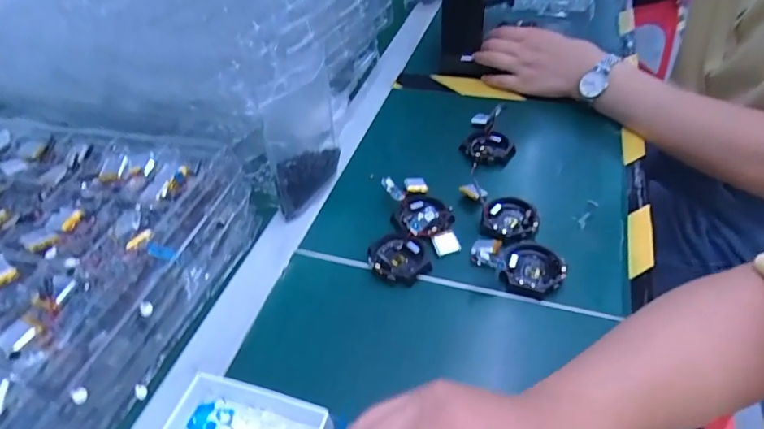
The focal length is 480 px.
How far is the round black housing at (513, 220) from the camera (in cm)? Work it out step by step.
Endpoints: (480, 220), (539, 220)
True span ~ 5.4 cm
Span in pixels = 539 - 480 = 59 px
Distance = focal length * true span / span in pixels = 480 * 5.4 / 59 = 43.9 cm
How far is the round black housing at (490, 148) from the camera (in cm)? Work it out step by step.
Endpoints: (458, 148), (515, 148)
True span ~ 6.2 cm
Span in pixels = 515 - 458 = 57 px
Distance = focal length * true span / span in pixels = 480 * 6.2 / 57 = 52.2 cm
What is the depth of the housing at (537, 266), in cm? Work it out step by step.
Endpoints: (499, 272), (567, 272)
True span ~ 5.6 cm
Span in pixels = 567 - 499 = 68 px
Distance = focal length * true span / span in pixels = 480 * 5.6 / 68 = 39.5 cm
